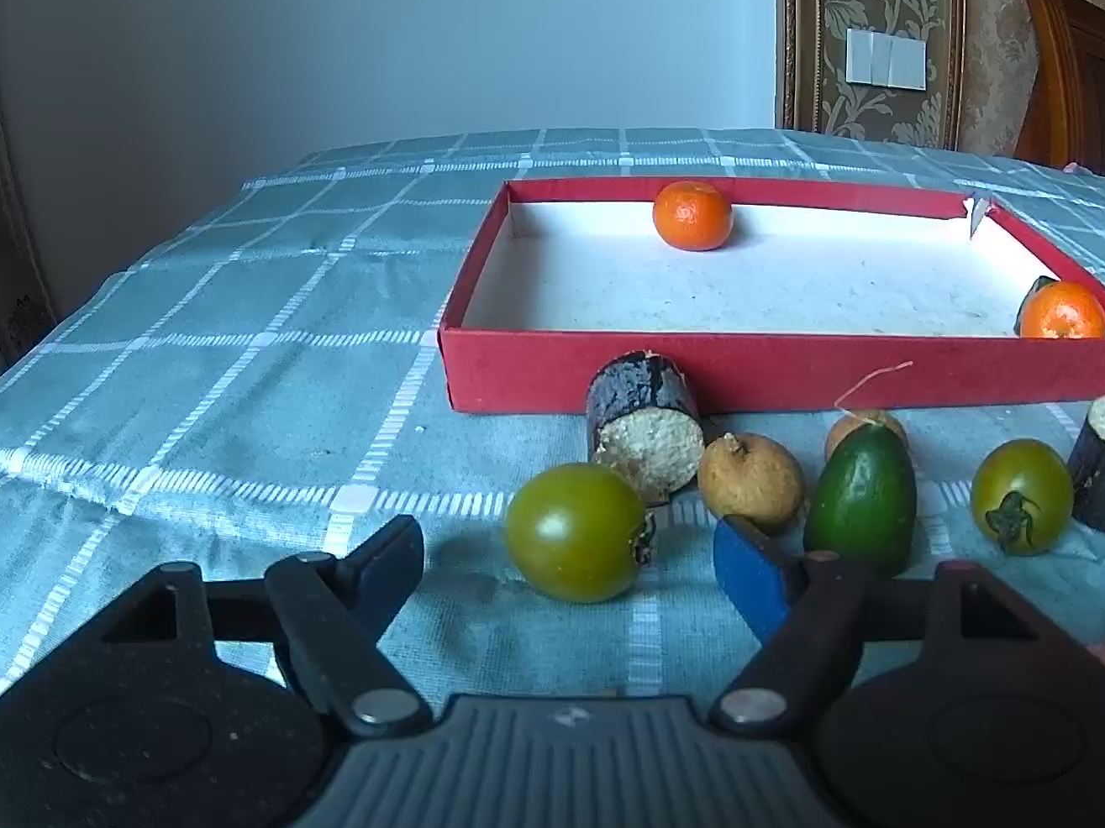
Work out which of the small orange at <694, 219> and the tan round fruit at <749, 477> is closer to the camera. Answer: The tan round fruit
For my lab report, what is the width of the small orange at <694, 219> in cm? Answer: 4.3 centimetres
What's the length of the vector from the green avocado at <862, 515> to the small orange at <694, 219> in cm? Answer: 21.4 centimetres
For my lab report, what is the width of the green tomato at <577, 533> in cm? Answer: 3.4 centimetres
